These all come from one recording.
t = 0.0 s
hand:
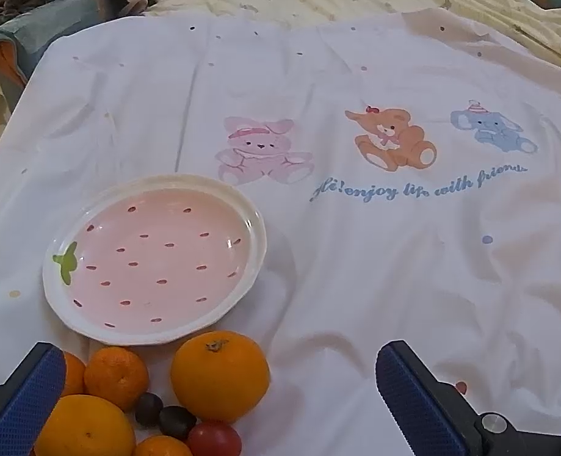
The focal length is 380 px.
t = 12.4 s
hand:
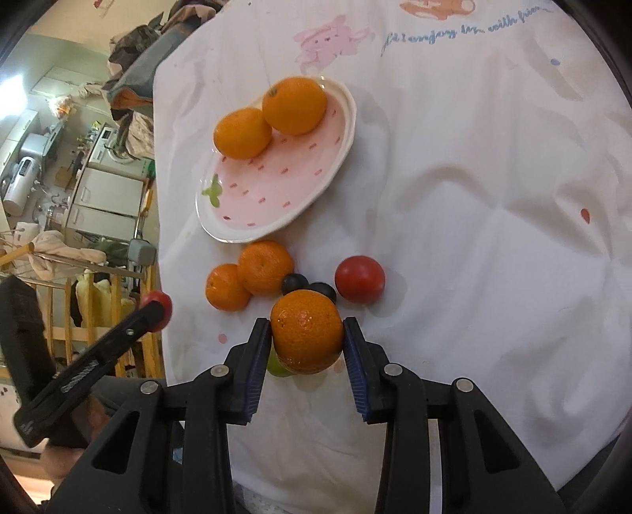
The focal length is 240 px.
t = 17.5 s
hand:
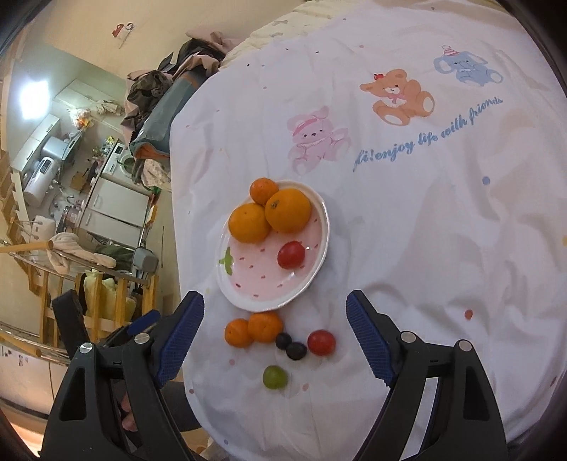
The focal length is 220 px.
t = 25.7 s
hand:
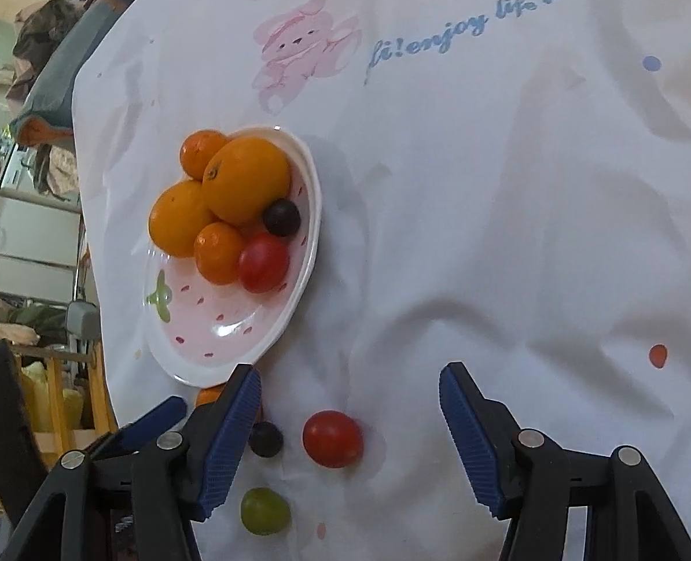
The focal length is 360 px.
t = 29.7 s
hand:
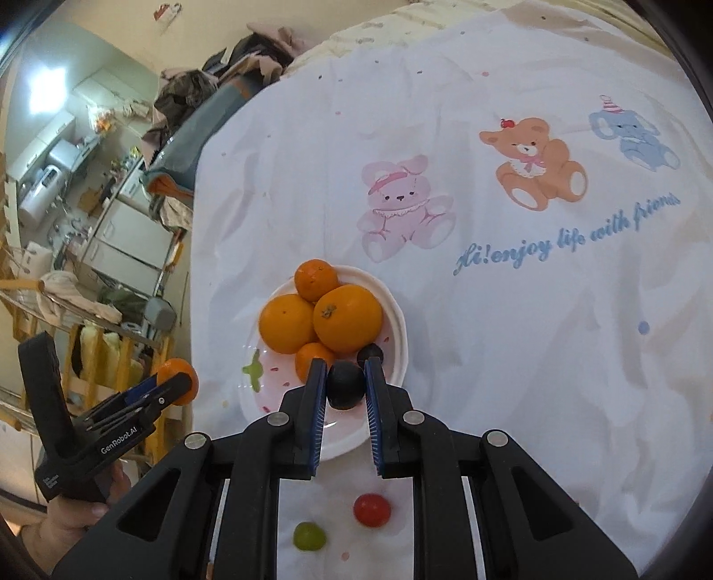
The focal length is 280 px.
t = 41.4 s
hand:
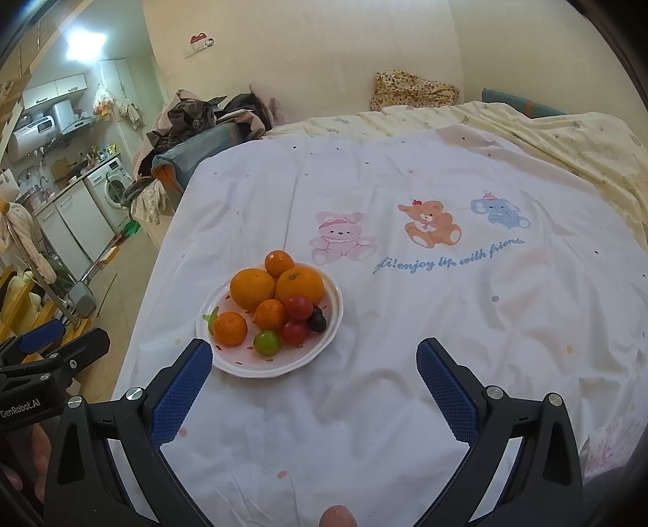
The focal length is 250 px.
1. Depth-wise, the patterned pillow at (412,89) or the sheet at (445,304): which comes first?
The sheet is closest.
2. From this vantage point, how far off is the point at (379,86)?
It's about 1237 mm away.
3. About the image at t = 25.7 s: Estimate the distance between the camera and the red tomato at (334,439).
Somewhere near 166 mm.
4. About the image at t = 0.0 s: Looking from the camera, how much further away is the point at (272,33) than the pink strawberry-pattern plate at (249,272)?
Looks like 447 mm.
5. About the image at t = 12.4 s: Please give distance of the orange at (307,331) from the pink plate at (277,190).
I get 158 mm.
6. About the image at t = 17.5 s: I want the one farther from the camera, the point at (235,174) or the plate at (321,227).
That's the point at (235,174).
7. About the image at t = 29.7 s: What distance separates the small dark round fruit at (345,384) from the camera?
Its depth is about 114 mm.
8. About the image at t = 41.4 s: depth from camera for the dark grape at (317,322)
288 mm.
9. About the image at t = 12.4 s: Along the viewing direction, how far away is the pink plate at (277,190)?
The camera is 224 mm from the pink plate at (277,190).
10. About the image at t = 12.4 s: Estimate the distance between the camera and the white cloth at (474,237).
I'd estimate 117 mm.
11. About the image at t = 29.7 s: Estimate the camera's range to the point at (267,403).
I'd say 275 mm.
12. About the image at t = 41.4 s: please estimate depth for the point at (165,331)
Roughly 306 mm.
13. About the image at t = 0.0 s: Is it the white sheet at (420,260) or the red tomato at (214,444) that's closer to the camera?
It looks like the red tomato is nearer.
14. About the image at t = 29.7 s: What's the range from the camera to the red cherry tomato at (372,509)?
Its depth is about 169 mm.
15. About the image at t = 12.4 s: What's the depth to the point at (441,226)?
It's 130 mm away.
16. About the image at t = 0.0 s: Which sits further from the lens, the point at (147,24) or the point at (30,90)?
I'd go with the point at (147,24).
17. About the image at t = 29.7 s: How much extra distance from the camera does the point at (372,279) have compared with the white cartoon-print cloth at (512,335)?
by 78 mm
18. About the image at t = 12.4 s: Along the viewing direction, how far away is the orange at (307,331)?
Roughly 104 mm.
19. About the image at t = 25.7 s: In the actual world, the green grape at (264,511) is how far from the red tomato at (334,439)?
They're about 77 mm apart.
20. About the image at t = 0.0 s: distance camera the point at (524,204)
The depth is 332 mm.
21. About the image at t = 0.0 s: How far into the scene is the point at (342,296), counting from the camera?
279 mm or so.
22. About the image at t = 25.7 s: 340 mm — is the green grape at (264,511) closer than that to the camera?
Yes.
